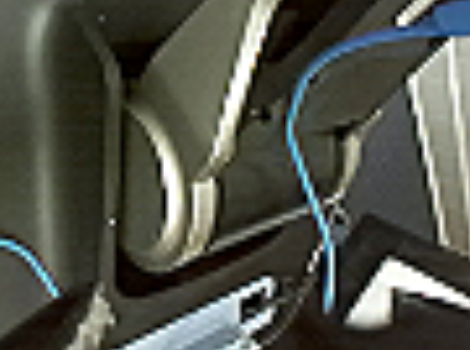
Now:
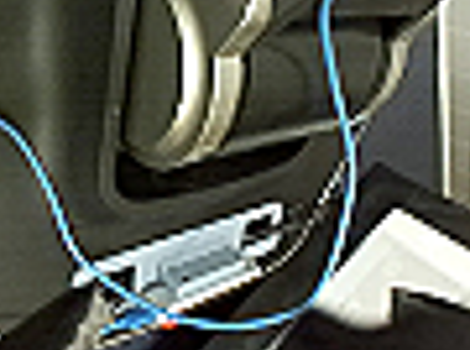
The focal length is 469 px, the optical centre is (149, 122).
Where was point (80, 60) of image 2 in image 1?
[78, 182]
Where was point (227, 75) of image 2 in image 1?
[203, 197]
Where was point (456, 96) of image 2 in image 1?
[435, 139]
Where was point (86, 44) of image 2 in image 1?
[81, 169]
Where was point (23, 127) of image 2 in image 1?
[31, 244]
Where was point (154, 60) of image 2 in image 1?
[141, 180]
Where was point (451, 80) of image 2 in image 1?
[428, 124]
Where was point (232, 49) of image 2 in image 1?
[206, 175]
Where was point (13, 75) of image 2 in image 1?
[20, 201]
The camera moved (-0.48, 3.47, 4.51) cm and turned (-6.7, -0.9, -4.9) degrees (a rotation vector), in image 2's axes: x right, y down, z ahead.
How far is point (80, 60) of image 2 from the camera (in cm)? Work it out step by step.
In image 1: (78, 182)
Lens distortion: small
Without the rotation = (78, 182) rotated by (6.7, 0.9, 4.9) degrees = (84, 121)
Disparity in y = 121 − 60 = 61 px
Pixels from centre = 121 − 122 = -1 px
Depth = (focal length × move down − pixels from centre × move ahead) / disparity = (469 × 3.47 − (-1) × 4.51) / 61 = (1627.43 − (-4.51)) / 61 = 1631.94 / 61 = 26.8 cm
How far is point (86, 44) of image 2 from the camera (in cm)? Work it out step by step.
In image 1: (81, 169)
Lens distortion: small
Without the rotation = (81, 169) rotated by (6.7, 0.9, 4.9) degrees = (87, 108)
Disparity in y = 108 − 44 = 64 px
Pixels from centre = 108 − 122 = -14 px
Depth = (focal length × move down − pixels from centre × move ahead) / disparity = (469 × 3.47 − (-14) × 4.51) / 64 = (1627.43 − (-63.14)) / 64 = 1690.57 / 64 = 26.4 cm
